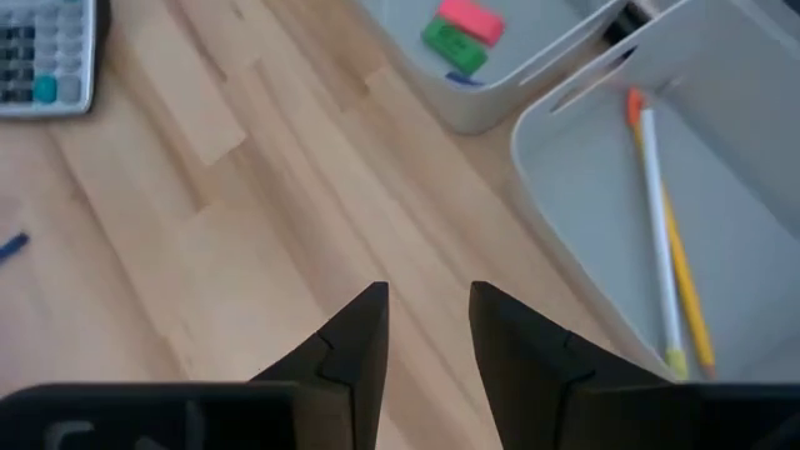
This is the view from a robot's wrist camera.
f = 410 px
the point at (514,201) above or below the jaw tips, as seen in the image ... above
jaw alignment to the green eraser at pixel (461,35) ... right: 1.4 inches, up: 3.3 inches
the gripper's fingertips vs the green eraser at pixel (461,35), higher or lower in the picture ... lower
